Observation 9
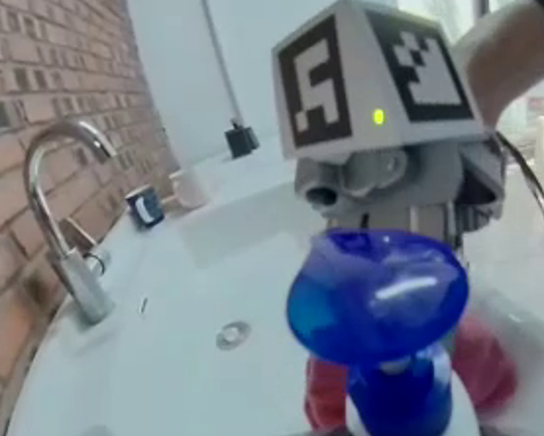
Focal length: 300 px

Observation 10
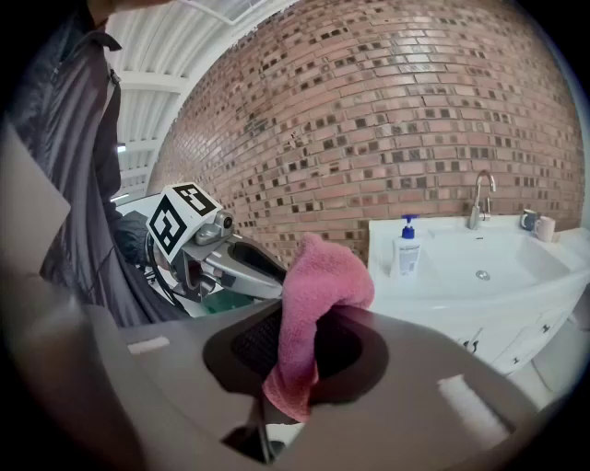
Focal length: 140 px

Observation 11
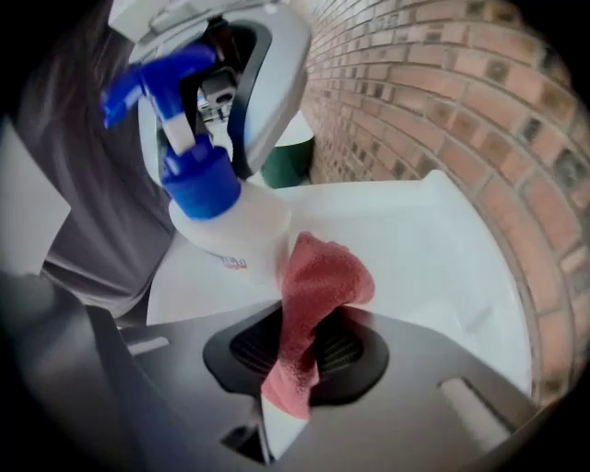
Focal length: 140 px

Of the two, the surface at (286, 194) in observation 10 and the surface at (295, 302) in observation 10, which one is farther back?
surface at (286, 194) in observation 10

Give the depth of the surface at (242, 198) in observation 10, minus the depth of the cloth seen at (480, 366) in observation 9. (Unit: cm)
90.4

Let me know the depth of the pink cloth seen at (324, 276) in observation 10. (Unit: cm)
8.9

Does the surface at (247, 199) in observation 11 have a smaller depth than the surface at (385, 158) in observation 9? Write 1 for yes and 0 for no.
1

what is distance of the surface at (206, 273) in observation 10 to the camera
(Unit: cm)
15.0

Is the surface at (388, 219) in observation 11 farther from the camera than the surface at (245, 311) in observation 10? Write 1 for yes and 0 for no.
1

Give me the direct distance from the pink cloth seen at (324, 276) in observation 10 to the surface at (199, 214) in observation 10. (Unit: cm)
15.1

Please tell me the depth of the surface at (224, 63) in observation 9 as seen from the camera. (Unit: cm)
162.9

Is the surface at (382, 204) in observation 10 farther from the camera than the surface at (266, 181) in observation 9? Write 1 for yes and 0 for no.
0

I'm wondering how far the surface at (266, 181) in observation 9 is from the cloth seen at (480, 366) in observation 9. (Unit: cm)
73.9

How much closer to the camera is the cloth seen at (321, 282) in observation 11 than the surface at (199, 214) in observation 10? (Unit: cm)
6.1

